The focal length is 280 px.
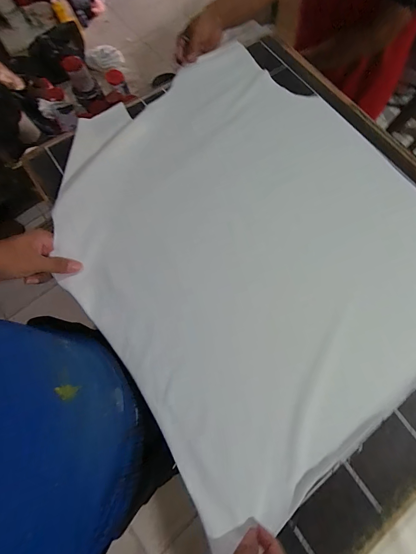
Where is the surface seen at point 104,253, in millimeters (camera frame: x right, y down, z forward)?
(-162, -47, 491)

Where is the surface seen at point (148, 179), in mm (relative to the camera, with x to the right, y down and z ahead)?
(-101, -182, 513)

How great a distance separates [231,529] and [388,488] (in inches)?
8.25

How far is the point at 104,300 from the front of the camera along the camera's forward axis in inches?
19.08

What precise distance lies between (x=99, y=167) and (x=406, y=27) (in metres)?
0.800

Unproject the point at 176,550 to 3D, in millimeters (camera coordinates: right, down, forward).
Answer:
(-102, 1071, 1312)

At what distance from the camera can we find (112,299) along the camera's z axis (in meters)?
0.486

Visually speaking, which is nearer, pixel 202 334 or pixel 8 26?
pixel 202 334

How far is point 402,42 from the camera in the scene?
610 mm

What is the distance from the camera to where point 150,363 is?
18.52 inches

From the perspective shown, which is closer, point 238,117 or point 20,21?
point 238,117

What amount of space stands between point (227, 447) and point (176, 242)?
12.40 inches

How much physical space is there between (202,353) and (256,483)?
0.592 ft

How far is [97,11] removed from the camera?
192.3cm

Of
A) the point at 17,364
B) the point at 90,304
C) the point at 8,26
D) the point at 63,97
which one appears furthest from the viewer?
the point at 8,26

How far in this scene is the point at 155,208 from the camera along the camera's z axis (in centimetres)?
50.5

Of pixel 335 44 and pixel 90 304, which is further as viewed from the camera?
pixel 335 44

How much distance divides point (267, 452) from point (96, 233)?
1.374ft

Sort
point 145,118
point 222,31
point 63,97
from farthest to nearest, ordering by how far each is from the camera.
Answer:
1. point 63,97
2. point 222,31
3. point 145,118

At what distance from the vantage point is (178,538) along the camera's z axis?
1.328m

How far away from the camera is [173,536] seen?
1338mm

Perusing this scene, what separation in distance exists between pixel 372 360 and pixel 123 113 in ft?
2.004

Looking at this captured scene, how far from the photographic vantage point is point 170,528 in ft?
4.450
